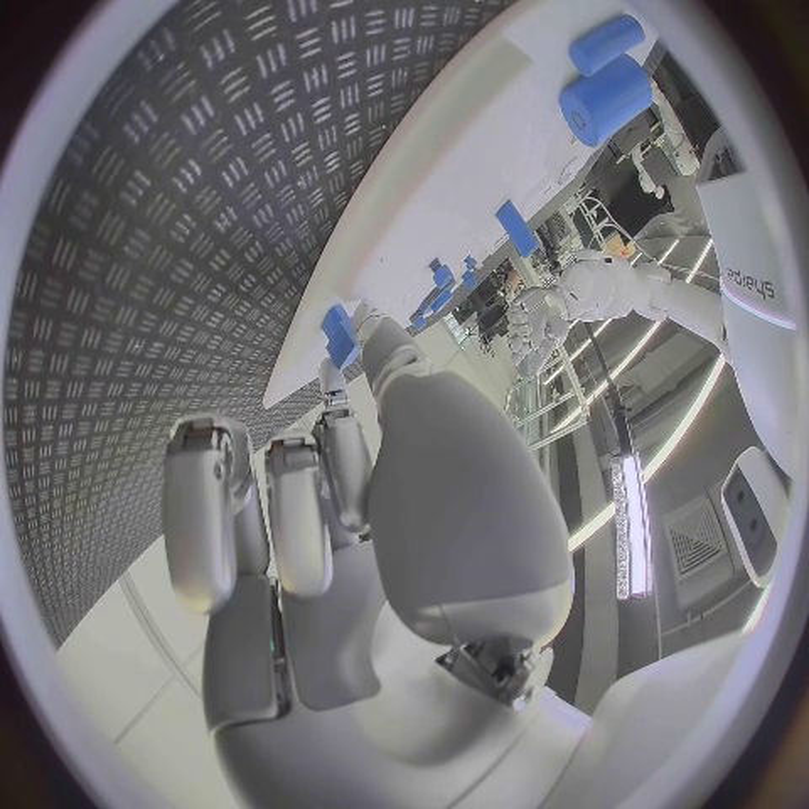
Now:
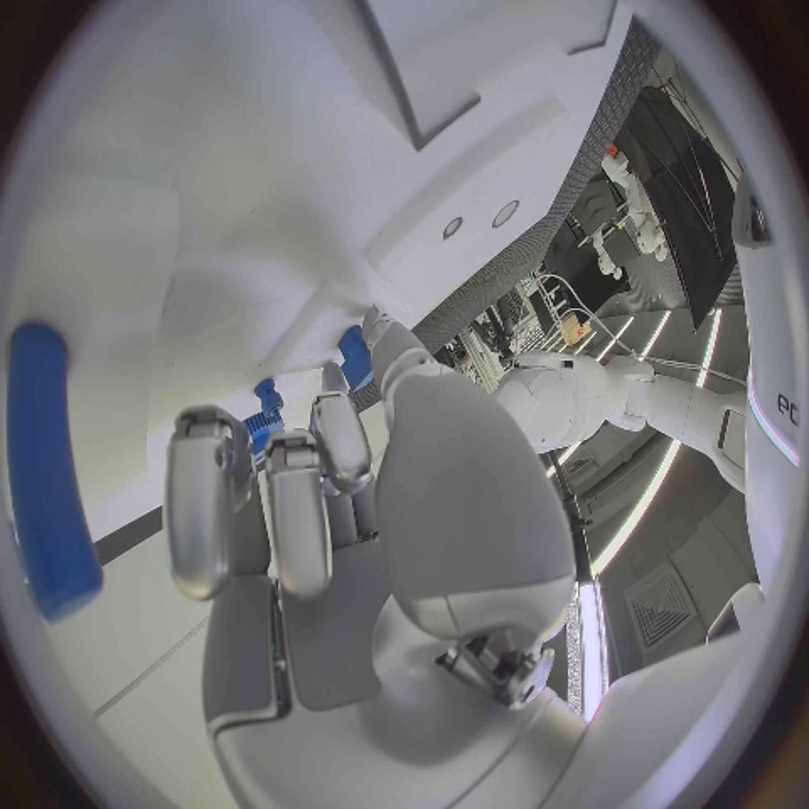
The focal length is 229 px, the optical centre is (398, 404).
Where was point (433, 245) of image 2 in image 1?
[538, 195]
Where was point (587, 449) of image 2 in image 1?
[633, 374]
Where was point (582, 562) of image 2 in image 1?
[625, 441]
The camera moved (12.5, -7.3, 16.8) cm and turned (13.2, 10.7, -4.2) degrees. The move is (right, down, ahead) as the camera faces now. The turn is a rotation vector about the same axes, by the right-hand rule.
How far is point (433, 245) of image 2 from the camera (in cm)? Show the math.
In image 1: (538, 195)
Lens distortion: too large to triangulate
Estimated depth ≈ 11.4 cm
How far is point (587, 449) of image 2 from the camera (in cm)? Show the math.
In image 1: (633, 374)
Lens distortion: too large to triangulate
Estimated depth ≈ 292.1 cm
